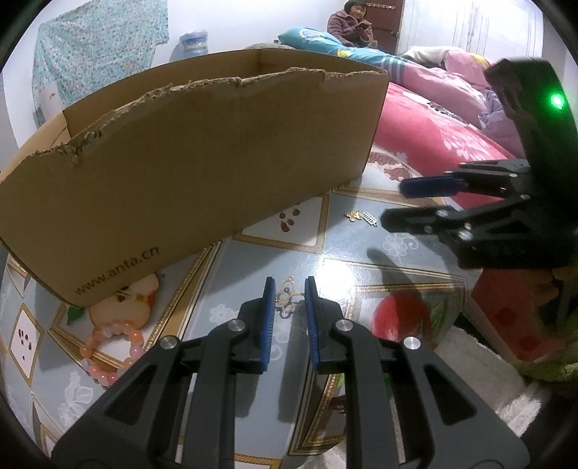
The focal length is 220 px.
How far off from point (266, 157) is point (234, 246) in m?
0.07

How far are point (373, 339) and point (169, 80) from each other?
0.33 metres

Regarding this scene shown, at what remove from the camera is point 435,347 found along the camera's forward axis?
0.11 m

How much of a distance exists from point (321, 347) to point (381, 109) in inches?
7.46

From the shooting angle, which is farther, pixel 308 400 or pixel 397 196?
pixel 397 196

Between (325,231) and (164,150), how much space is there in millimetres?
125

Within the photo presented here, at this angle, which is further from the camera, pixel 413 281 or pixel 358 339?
pixel 413 281

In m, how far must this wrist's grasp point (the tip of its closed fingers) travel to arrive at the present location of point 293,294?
0.007

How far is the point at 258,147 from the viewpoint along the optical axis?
0.12 m

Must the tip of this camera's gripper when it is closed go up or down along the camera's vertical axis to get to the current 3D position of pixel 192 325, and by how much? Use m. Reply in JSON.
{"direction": "down", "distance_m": 0.023}

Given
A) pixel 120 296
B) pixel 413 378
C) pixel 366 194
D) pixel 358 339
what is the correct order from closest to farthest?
1. pixel 413 378
2. pixel 358 339
3. pixel 120 296
4. pixel 366 194

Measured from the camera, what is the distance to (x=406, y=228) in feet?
0.44

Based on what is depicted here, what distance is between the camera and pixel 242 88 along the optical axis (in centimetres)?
8.8

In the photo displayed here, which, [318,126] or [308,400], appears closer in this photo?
[308,400]

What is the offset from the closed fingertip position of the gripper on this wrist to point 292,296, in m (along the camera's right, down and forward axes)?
(0.002, 0.007, 0.003)

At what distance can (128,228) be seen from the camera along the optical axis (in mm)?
100

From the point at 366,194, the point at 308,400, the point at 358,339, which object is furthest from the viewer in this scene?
the point at 366,194

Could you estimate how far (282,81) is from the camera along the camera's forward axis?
0.10 metres

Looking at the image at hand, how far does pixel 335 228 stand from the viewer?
0.17m

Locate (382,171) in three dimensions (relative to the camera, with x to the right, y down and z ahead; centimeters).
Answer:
(10.4, -6.6, 23.2)

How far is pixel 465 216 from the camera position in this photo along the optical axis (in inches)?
3.76

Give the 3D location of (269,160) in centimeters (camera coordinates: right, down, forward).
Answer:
(-1.3, -4.3, 13.4)

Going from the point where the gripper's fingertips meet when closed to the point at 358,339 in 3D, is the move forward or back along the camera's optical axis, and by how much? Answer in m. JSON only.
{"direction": "back", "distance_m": 0.061}

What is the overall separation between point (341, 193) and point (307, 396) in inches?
6.63

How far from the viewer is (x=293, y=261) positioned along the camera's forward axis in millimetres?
151

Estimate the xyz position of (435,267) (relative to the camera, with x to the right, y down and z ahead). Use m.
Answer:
(0.119, 0.031, 0.152)

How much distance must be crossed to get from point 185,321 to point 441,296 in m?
0.18
